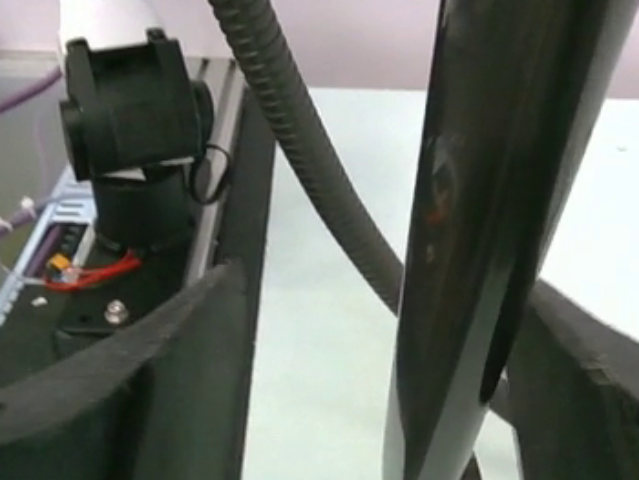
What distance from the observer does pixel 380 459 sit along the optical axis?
392mm

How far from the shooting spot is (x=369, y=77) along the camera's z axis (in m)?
0.782

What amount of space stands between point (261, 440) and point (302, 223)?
196mm

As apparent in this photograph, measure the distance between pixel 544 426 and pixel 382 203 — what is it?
0.474 metres

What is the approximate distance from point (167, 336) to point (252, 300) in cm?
38.4

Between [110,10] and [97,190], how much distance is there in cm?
11.7

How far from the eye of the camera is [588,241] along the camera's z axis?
541 millimetres

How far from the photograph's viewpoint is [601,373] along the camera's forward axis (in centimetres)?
8.7

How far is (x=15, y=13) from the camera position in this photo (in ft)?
2.426

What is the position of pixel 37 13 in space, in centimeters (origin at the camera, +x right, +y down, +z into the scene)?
(-28.8, -23.2, 73.9)

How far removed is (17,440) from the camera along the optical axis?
6.9cm

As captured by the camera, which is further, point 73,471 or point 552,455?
point 552,455

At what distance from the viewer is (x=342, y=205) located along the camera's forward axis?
20.5cm

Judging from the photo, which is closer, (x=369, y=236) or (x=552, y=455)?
(x=552, y=455)

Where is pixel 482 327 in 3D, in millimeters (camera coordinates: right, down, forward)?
(27, 15, 118)

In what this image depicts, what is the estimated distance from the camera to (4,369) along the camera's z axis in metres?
0.430

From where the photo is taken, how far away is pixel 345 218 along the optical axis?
0.207 m

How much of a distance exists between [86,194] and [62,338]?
0.510ft

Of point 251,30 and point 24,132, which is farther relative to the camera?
point 24,132

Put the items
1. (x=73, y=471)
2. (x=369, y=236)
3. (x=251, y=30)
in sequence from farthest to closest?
(x=369, y=236) > (x=251, y=30) > (x=73, y=471)

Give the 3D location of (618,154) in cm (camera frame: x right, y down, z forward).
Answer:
(27.9, -8.0, 64.3)

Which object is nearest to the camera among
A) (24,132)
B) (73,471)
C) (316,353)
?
(73,471)

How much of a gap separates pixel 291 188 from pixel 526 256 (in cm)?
49.0
